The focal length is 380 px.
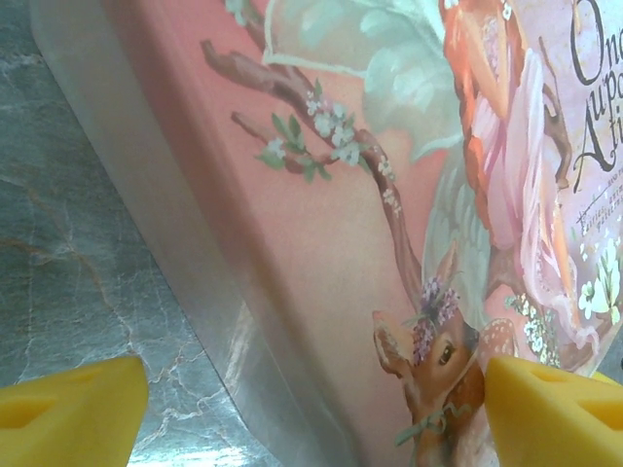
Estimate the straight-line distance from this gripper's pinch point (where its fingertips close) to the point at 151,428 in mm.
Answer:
71

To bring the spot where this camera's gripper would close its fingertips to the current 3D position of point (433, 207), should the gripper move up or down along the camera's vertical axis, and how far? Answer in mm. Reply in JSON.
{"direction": "up", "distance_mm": 40}

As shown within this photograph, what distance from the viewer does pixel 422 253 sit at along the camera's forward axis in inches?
3.19

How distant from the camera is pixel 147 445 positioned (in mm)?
128

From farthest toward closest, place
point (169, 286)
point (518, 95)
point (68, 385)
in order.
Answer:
point (169, 286)
point (518, 95)
point (68, 385)

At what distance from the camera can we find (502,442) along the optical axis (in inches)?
3.32

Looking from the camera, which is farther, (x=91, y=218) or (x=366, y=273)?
(x=91, y=218)

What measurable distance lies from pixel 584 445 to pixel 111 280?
0.122 meters

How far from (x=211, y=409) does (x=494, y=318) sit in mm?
104

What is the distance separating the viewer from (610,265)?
0.138 meters

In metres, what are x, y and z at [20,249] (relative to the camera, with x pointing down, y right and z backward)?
(0.004, -0.080, -0.105)

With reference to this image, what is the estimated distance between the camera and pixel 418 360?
8.1 centimetres

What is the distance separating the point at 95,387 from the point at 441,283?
74mm

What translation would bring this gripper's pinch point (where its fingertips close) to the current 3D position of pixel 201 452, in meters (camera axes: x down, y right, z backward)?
(0.046, -0.040, -0.046)

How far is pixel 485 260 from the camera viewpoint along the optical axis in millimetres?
92

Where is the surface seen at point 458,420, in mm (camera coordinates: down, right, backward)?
(43, 35, -88)

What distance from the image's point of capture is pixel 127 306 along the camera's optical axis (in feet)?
0.401

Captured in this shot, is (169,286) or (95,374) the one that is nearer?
(95,374)

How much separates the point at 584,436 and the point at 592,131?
10.5 cm

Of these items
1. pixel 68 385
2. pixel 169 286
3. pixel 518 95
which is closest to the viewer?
pixel 68 385

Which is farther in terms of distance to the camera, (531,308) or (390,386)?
(531,308)

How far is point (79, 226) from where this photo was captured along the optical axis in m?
0.113

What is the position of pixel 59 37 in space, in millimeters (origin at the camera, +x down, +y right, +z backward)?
(-55, -68, -105)

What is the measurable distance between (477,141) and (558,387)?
5.5 centimetres

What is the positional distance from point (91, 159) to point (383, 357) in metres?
0.101

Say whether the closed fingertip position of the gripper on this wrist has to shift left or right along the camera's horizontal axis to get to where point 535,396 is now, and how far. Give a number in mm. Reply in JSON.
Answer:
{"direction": "right", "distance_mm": 43}

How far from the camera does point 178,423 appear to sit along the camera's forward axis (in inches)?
5.27
